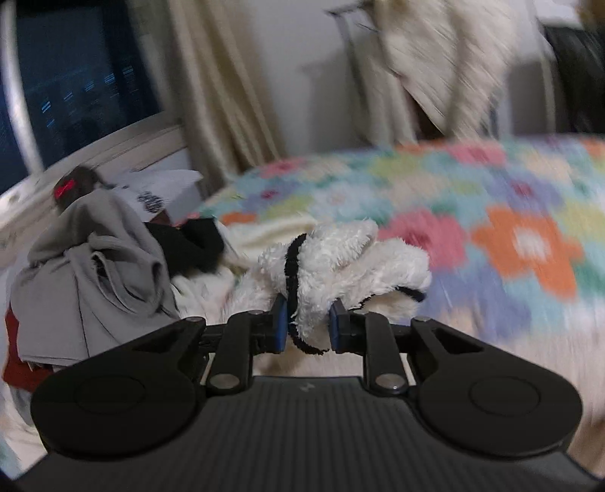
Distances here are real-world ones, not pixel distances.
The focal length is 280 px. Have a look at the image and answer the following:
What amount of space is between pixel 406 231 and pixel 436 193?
128 millimetres

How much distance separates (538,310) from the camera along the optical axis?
0.22 m

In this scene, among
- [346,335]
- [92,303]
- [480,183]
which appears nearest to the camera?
[346,335]

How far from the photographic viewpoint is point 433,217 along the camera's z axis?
0.42 meters

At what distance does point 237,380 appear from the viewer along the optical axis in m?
0.06

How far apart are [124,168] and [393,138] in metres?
1.01

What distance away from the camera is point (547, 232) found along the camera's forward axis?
29.7 centimetres

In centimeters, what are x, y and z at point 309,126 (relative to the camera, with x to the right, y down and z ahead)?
(1.8, -59.2, 146.6)

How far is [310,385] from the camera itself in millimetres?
62

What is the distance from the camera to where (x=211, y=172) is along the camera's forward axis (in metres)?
1.07

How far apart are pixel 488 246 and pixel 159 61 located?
4.416ft

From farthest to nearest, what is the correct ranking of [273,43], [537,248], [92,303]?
[273,43], [537,248], [92,303]

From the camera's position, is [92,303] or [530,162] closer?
[92,303]

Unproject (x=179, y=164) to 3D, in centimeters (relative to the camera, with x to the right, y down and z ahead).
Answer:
(-54.0, -29.9, 109.2)

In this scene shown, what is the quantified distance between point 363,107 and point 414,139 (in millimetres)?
275

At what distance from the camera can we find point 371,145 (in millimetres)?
1076

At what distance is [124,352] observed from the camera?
0.06 meters

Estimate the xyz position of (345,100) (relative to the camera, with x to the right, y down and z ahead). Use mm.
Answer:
(196, -681, 1309)

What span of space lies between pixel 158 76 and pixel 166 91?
0.09 m

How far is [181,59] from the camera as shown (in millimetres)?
851

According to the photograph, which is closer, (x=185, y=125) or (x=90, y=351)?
(x=90, y=351)

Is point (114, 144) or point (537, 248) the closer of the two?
point (537, 248)

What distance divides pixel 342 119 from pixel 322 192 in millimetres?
911
